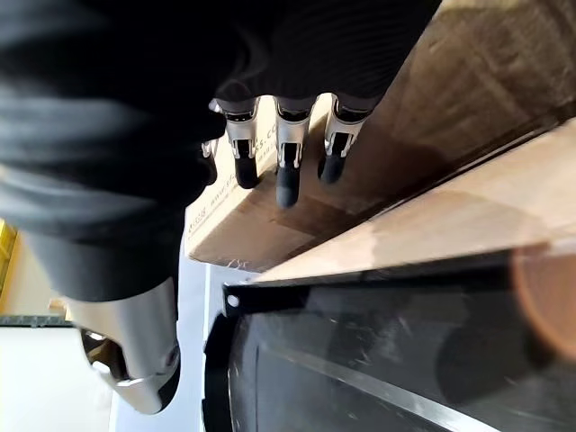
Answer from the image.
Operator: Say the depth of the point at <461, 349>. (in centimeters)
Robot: 9.9 centimetres.
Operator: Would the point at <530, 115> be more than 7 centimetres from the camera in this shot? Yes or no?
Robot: Yes.
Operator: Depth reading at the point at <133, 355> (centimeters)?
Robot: 7.4 centimetres.
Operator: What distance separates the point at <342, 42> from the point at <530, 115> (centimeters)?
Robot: 13.4 centimetres.
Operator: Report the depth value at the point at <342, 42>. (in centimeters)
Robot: 6.5 centimetres.
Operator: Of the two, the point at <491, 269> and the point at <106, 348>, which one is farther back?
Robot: The point at <491, 269>.
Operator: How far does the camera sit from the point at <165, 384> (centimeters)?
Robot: 8.5 centimetres.
